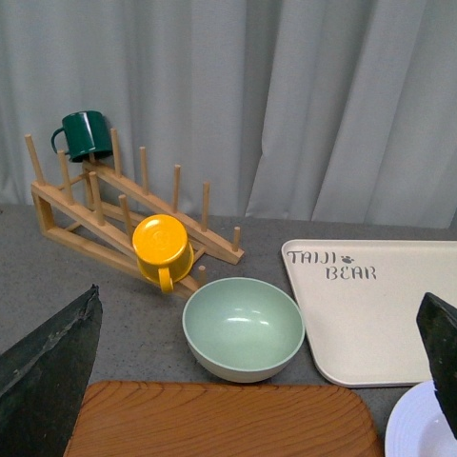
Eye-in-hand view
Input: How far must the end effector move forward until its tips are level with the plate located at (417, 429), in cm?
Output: To be level with the plate located at (417, 429), the gripper must still advance 13.7cm.
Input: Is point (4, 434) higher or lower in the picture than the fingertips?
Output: In the picture, point (4, 434) appears lower than the fingertips.
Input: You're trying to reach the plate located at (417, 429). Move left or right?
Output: In the photo, the plate located at (417, 429) is found to the right of the gripper.
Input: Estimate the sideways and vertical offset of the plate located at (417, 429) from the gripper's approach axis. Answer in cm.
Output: Aligning the claw with the plate located at (417, 429) in the tool frame takes 17.5cm right and 27.2cm down.
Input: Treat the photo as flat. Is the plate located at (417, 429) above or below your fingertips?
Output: The plate located at (417, 429) appears below the fingertips in the photo.
